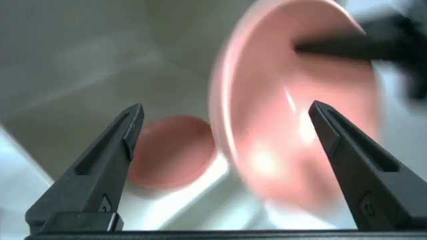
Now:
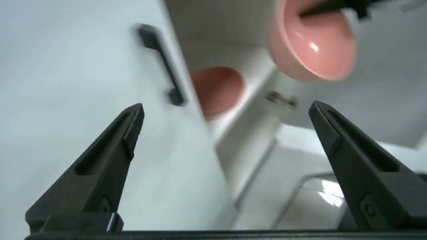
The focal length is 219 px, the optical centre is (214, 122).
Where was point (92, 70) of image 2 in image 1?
out of view
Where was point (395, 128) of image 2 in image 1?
out of view
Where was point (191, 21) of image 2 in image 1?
[189, 51]
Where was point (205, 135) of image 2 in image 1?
out of view
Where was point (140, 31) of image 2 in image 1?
out of view
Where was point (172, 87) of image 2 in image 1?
out of view
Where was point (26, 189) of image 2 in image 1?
out of view
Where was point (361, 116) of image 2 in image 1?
hidden
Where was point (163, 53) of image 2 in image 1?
out of view
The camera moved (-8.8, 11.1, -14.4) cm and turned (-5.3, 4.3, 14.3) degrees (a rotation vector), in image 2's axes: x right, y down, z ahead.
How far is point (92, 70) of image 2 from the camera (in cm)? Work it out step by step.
Match in image 1: out of view, so can't triangulate
Depth ≈ 18.9 cm
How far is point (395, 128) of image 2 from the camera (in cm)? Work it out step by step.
Match in image 1: out of view, so can't triangulate
Depth ≈ 64.3 cm
